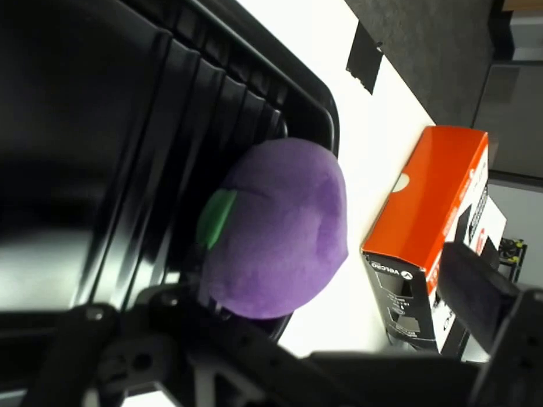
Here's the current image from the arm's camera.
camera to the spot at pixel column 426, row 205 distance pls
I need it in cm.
about 38.2 centimetres
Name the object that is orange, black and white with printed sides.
A Velcro box
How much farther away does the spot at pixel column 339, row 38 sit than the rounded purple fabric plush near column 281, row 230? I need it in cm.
about 10.0 centimetres
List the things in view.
A purple plush with a green patch, a black ridged tray, an orange and black box, a white table with black tape, and parts of the gripper are in view.
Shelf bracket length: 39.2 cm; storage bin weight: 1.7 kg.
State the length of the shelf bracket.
39.2 cm
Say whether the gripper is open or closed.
Open
